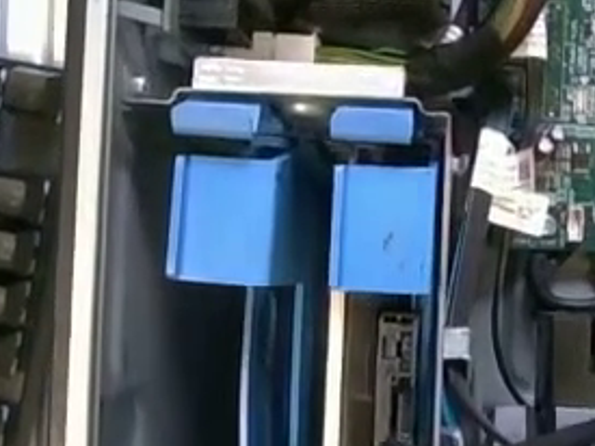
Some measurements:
[INFO] depth reading for the surface at x=425, y=11: 30.5 cm
[INFO] the surface at x=221, y=139 ↔ the surface at x=156, y=427 distance: 7.7 cm
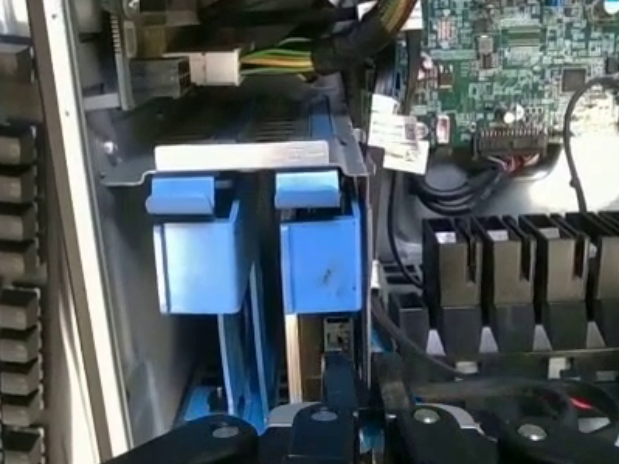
[INFO] depth reading for the white tag at x=397, y=137: 22.8 cm
[INFO] the white tag at x=397, y=137 ↔ the blue drive carriers at x=320, y=263 distance: 8.3 cm
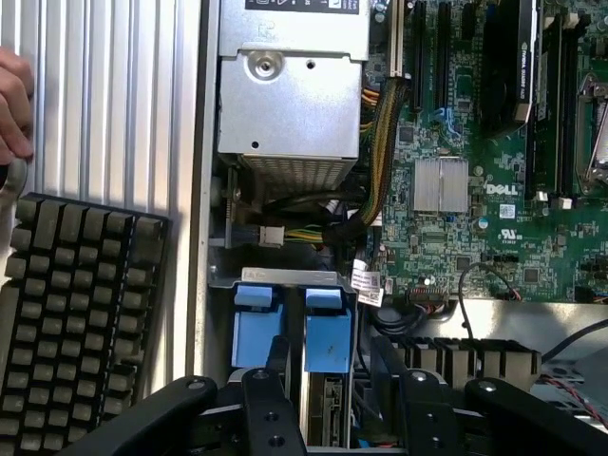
[INFO] depth reading for the silver power supply box at x=291, y=85: 16.6 cm
[INFO] the disk at x=328, y=337 ↔ the silver power supply box at x=291, y=85 distance: 11.6 cm
